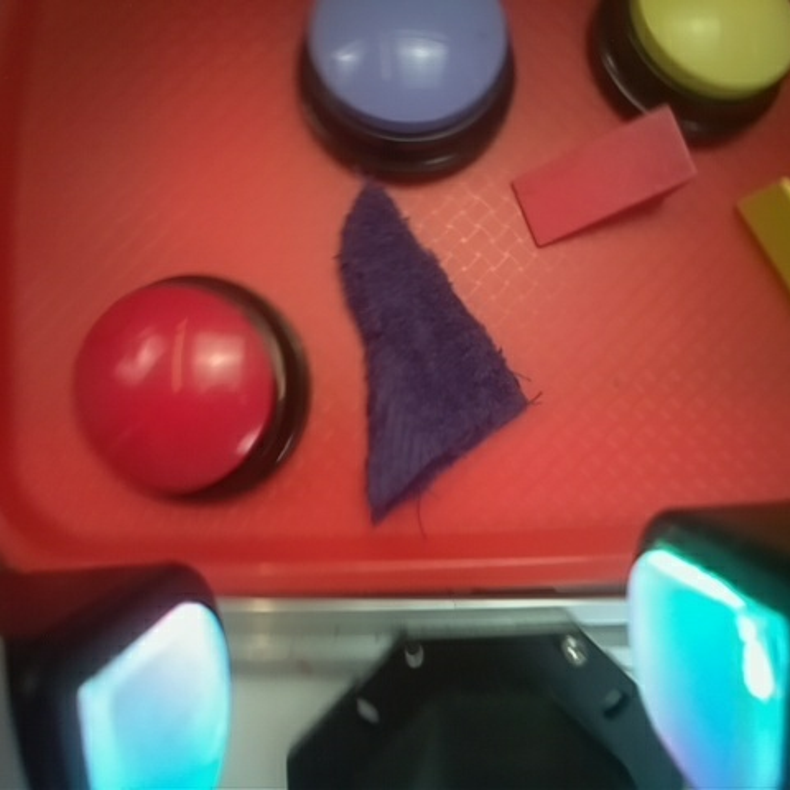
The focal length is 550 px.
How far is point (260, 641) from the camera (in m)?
0.21
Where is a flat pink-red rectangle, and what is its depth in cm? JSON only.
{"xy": [604, 175], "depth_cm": 21.1}
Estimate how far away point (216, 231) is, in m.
0.21
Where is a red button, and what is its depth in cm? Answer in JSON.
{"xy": [178, 387], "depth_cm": 17.9}
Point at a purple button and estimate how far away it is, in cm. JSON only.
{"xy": [407, 68], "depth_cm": 18.8}
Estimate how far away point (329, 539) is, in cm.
21.6
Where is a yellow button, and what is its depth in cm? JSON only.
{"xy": [711, 46], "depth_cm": 19.3}
